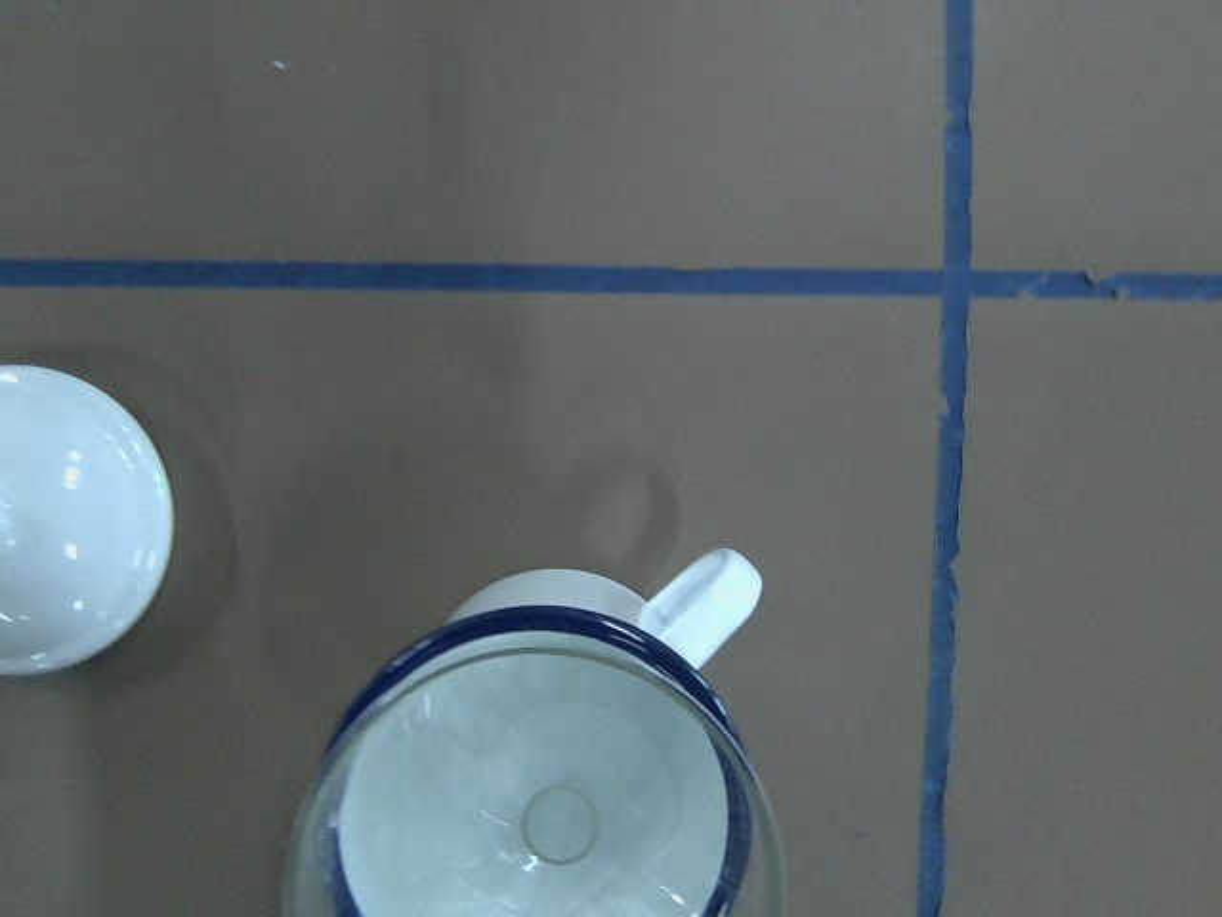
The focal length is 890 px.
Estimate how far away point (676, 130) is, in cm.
31.0
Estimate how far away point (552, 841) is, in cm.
21.2
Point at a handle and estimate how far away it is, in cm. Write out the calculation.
Location: (707, 602)
Edges: (678, 578), (732, 632)
Size in the image = sqrt((732 - 678)**2 + (632 - 578)**2) = 76 px
Actual size ~ 2.3 cm
Depth = focal length * actual size / size in the image = 890 * 2.3 / 76 = 26.9 cm
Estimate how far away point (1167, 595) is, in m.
0.32
